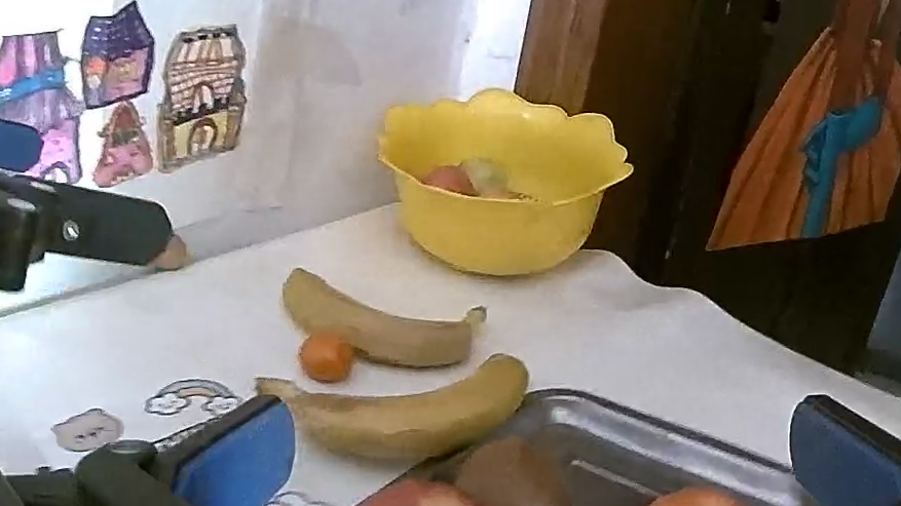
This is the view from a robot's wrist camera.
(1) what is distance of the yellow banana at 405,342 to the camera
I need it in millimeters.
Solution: 490 mm
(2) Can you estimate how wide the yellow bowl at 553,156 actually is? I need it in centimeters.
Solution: 19.8 cm
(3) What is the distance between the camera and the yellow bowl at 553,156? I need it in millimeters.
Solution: 728 mm
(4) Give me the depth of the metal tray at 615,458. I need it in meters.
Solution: 0.445 m
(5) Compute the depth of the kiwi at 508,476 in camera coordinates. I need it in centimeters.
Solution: 35.1 cm
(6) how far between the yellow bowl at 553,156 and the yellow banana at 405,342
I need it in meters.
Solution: 0.293 m
